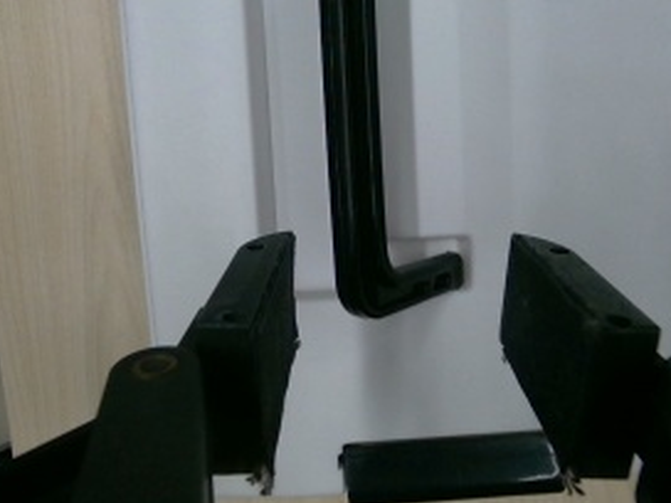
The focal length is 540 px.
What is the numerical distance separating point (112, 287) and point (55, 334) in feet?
0.140

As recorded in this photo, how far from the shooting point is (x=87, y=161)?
0.291 m

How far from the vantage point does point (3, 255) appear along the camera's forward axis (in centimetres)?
29.8

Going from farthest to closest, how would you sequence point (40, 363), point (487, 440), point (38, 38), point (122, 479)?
point (40, 363)
point (38, 38)
point (487, 440)
point (122, 479)

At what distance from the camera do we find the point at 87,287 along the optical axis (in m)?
0.301

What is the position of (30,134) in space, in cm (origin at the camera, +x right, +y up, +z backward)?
(-16.4, 6.3, -28.8)

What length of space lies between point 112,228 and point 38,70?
0.301 feet

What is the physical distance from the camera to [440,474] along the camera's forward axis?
15.9cm

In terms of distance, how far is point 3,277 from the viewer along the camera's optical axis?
30.0 centimetres

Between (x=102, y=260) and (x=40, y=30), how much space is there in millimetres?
126

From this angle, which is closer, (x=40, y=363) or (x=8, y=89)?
(x=8, y=89)

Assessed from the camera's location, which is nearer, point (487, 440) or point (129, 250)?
point (487, 440)

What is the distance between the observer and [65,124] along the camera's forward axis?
28.8 cm

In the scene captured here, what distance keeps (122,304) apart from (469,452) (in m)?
0.216

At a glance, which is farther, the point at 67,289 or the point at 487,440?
the point at 67,289

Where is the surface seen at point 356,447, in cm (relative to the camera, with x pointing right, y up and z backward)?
(0.6, -5.9, -16.2)

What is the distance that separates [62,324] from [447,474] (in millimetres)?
237

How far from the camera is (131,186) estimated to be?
0.293 m

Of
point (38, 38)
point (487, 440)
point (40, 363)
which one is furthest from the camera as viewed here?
point (40, 363)

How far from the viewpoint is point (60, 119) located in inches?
11.31

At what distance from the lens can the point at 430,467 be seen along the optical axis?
0.160 m

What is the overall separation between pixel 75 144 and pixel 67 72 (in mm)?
38

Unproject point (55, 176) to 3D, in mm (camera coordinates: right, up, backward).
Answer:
(-152, 41, -292)
